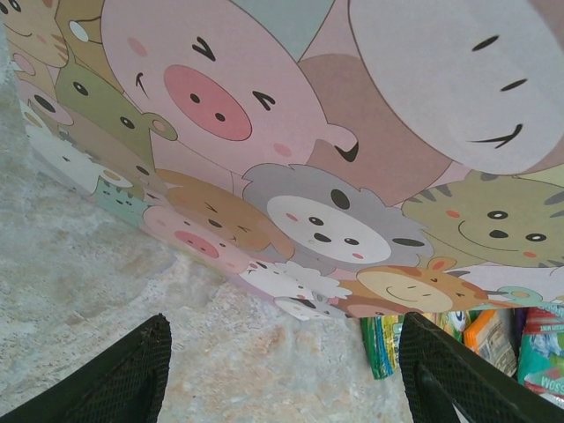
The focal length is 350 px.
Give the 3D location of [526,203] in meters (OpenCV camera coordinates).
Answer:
(0.058, -0.002, 0.080)

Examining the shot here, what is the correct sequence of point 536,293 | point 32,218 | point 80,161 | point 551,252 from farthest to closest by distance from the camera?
point 32,218, point 80,161, point 536,293, point 551,252

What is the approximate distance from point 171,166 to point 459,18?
10.3cm

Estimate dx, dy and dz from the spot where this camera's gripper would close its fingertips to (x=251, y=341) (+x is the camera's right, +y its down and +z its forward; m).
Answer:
(-0.022, 0.058, 0.150)

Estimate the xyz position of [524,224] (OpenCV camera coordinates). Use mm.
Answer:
(62, 3, 87)

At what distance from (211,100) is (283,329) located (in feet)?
0.682

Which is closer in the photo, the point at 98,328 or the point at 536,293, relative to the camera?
the point at 536,293

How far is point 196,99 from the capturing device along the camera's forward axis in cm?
9.1

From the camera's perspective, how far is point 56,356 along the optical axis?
18.7 centimetres

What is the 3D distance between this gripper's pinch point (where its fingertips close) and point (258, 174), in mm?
48

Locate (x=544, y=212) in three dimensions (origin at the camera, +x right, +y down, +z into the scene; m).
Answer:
(0.062, 0.000, 0.081)

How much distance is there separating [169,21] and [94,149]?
0.300 feet

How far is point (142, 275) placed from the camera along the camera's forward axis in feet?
0.722

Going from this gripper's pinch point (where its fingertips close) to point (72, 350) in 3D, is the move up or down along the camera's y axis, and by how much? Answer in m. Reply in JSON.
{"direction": "down", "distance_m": 0.044}

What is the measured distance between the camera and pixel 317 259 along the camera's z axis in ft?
0.511

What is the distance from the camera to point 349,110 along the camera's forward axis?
0.074 m

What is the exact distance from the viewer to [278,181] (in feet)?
0.358

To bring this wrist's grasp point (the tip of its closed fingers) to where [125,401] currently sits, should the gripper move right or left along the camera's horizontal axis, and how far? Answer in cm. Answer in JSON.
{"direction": "left", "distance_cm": 3.3}

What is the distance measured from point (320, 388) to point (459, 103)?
0.250 meters

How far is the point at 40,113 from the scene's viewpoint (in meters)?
0.139

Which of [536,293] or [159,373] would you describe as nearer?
[159,373]

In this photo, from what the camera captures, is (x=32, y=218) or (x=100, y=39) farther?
(x=32, y=218)

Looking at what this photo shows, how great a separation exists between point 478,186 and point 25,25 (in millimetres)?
127

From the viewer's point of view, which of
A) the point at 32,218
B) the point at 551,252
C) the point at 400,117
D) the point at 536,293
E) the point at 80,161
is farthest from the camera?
the point at 32,218

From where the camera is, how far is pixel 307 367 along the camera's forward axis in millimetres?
262

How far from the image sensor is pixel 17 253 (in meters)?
0.190

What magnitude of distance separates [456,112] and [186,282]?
0.204 meters
